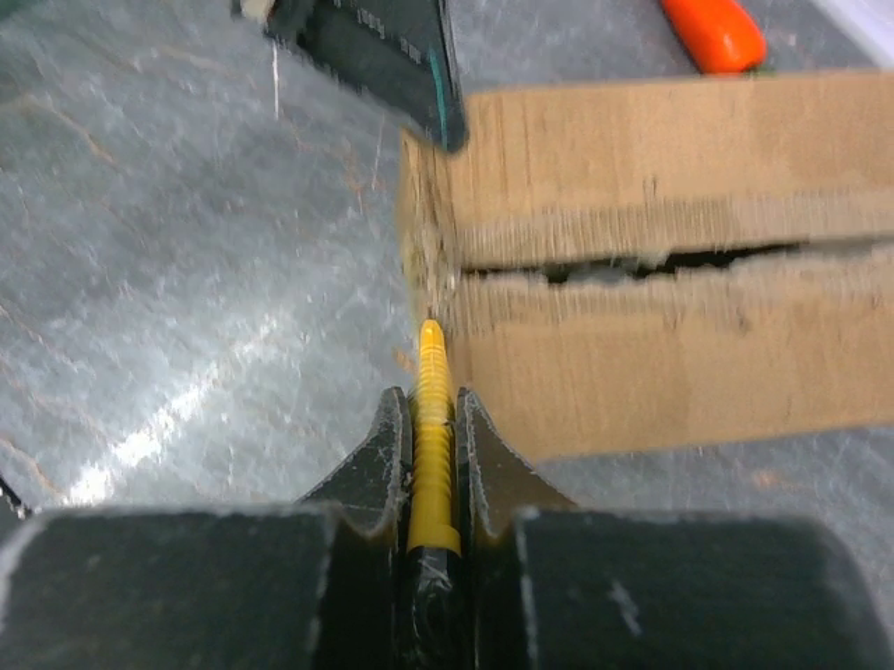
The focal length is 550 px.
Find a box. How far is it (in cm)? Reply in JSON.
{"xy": [731, 198], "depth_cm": 22.9}
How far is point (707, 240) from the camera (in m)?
0.227
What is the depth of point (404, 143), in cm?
22.6
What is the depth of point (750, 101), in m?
0.235
